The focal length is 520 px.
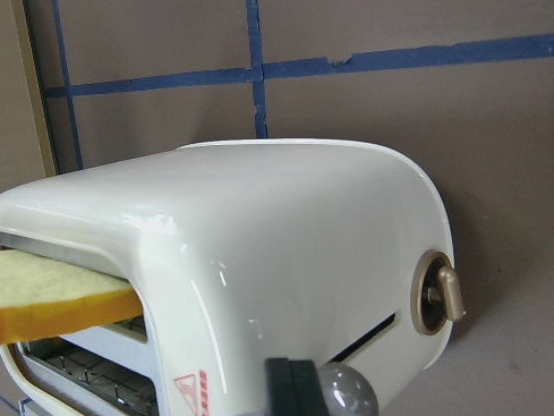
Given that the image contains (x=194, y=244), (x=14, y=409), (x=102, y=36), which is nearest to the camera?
(x=194, y=244)

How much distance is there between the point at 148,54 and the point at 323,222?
263 mm

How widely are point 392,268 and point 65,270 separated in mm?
139

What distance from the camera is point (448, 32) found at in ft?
0.844

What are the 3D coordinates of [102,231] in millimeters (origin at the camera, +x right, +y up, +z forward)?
(-67, -9, 198)

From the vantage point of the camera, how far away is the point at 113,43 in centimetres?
42.9

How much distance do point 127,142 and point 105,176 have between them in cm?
20.9

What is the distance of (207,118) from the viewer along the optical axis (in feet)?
1.243

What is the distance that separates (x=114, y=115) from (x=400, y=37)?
274 millimetres

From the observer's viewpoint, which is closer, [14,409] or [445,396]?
[445,396]

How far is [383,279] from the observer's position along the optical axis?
220 millimetres

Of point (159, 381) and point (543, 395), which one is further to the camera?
point (543, 395)

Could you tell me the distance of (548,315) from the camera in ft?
0.854

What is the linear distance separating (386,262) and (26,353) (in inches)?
8.47

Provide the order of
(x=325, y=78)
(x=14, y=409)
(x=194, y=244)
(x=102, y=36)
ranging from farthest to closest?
(x=14, y=409), (x=102, y=36), (x=325, y=78), (x=194, y=244)

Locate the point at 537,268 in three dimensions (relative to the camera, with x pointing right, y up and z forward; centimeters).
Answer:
(12.6, -2.9, 25.8)

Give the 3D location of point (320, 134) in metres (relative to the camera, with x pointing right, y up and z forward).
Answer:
(0.026, 0.045, 0.319)

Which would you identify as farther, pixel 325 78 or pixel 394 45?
pixel 325 78

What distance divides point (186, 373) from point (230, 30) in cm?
23.9

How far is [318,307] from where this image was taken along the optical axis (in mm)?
188

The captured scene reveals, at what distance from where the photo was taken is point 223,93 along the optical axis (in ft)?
1.189

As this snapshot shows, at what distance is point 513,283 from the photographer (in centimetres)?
26.7

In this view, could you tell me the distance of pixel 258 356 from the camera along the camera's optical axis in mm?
170
